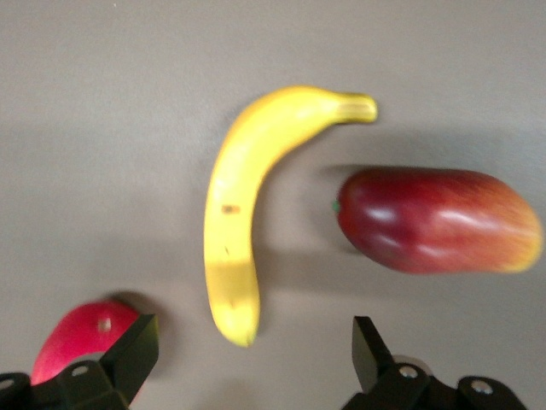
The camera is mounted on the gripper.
Moving the center of a region of interest from the banana located at [235, 205] over to the mango-like fruit located at [439, 218], is the horizontal move to the left or right? Right
If someone pokes the right side of the banana located at [235, 205] from the camera's perspective, does it slide closer or farther with respect to the mango-like fruit located at [439, 218]? Farther
